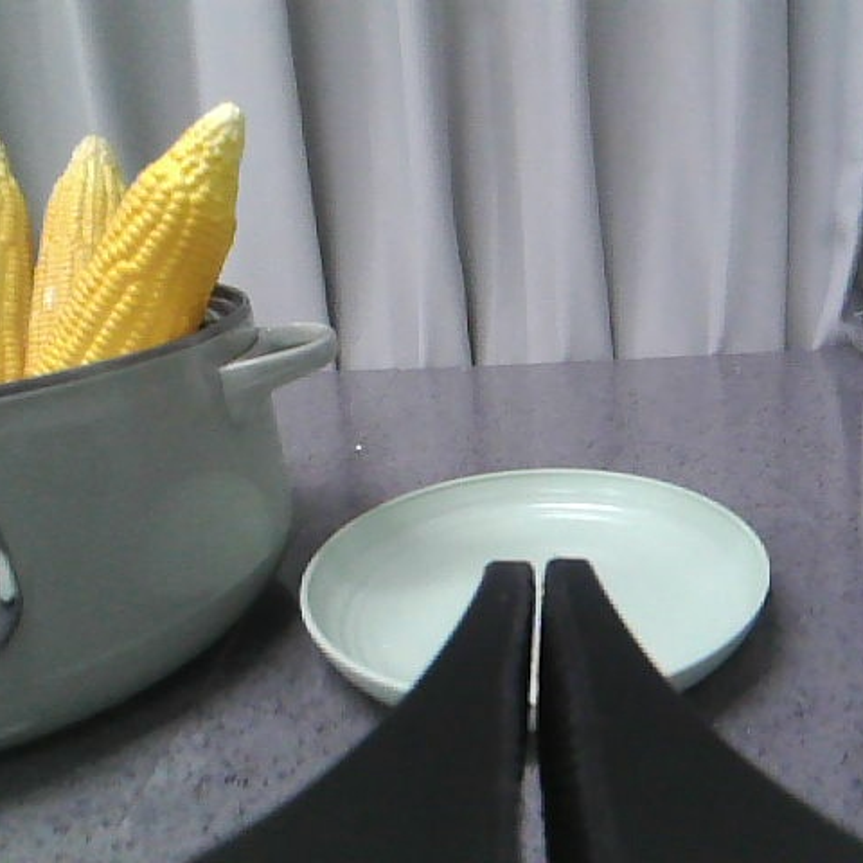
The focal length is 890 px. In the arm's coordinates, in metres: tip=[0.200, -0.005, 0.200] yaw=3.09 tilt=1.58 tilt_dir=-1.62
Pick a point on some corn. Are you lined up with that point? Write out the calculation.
Corn: at (142, 288)
Going straight down, the gripper lands: below the picture
Error right in the picture: about -0.147 m
Error up in the picture: about 0.226 m
Picture right, in the arm's axes = (cos(yaw), sin(yaw)) = (cos(3.09), sin(3.09)) = (-0.999, 0.052)
Picture up, in the arm's axes = (-sin(yaw), cos(yaw)) = (-0.052, -0.999)
Move = error right * picture right + error up * picture up = -0.147 * (-0.999, 0.052) + 0.226 * (-0.052, -0.999) = (0.135, -0.233) m
Target = tip + move = (0.200, -0.005) + (0.135, -0.233) = (0.335, -0.238) m
Length of the move = sqrt(0.135^2 + (-0.233)^2) = 0.269 m
Lined up (within 0.02 m)? 0.269 >= 0.02, so no
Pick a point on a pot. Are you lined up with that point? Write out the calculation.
Pot: at (128, 486)
Going straight down, the gripper lands: below the picture
Error right in the picture: about -0.146 m
Error up in the picture: about 0.181 m
Picture right, in the arm's axes = (cos(yaw), sin(yaw)) = (cos(3.09), sin(3.09)) = (-0.999, 0.052)
Picture up, in the arm's axes = (-sin(yaw), cos(yaw)) = (-0.052, -0.999)
Move = error right * picture right + error up * picture up = -0.146 * (-0.999, 0.052) + 0.181 * (-0.052, -0.999) = (0.136, -0.188) m
Target = tip + move = (0.200, -0.005) + (0.136, -0.188) = (0.336, -0.193) m
Length of the move = sqrt(0.136^2 + (-0.188)^2) = 0.232 m
Lined up (within 0.02 m)? 0.232 >= 0.02, so no
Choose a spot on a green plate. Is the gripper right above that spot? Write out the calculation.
Green plate: at (682, 567)
Going straight down, the gripper lands: below the picture
Error right in the picture: about 0.059 m
Error up in the picture: about 0.250 m
Picture right, in the arm's axes = (cos(yaw), sin(yaw)) = (cos(3.09), sin(3.09)) = (-0.999, 0.052)
Picture up, in the arm's axes = (-sin(yaw), cos(yaw)) = (-0.052, -0.999)
Move = error right * picture right + error up * picture up = 0.059 * (-0.999, 0.052) + 0.250 * (-0.052, -0.999) = (-0.072, -0.247) m
Target = tip + move = (0.200, -0.005) + (-0.072, -0.247) = (0.128, -0.252) m
Length of the move = sqrt((-0.072)^2 + (-0.247)^2) = 0.257 m
Lined up (within 0.02 m)? 0.257 >= 0.02, so no
